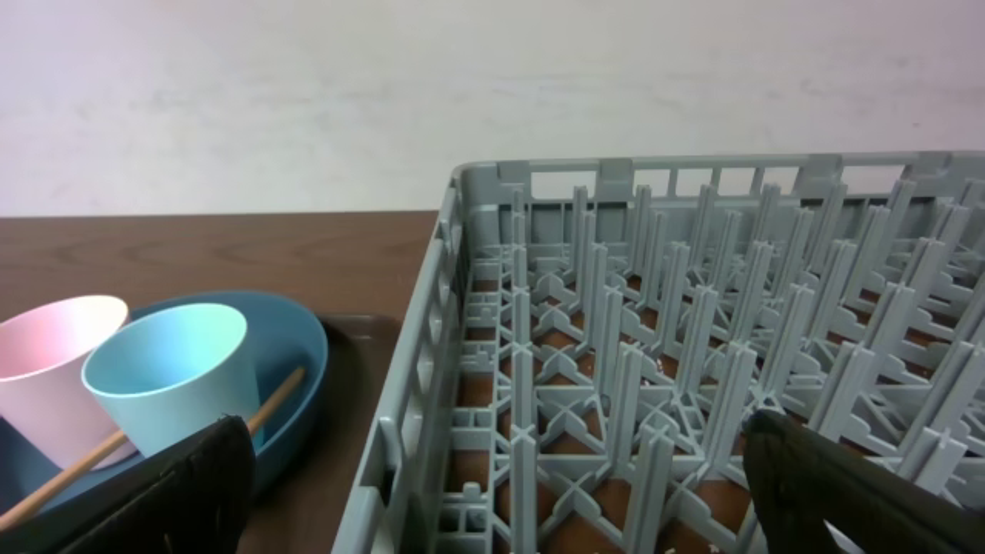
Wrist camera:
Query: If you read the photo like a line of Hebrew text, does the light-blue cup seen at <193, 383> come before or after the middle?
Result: after
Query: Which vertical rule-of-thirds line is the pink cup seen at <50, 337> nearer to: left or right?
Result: left
